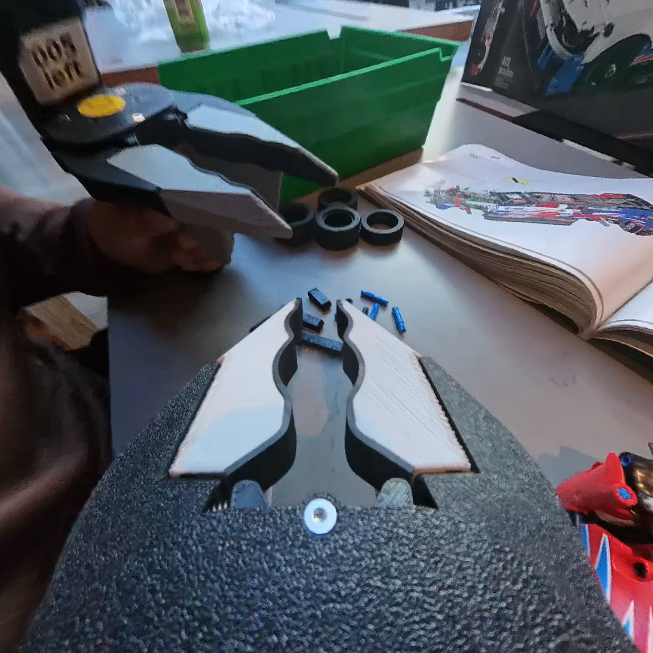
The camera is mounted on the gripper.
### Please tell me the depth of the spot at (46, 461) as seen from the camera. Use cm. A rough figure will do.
16 cm

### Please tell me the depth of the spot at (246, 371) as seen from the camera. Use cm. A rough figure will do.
9 cm

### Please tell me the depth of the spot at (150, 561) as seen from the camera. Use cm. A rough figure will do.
4 cm

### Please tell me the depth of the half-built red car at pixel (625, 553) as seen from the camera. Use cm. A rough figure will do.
10 cm

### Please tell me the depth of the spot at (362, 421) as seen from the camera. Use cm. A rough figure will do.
7 cm

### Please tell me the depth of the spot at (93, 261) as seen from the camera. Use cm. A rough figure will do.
25 cm

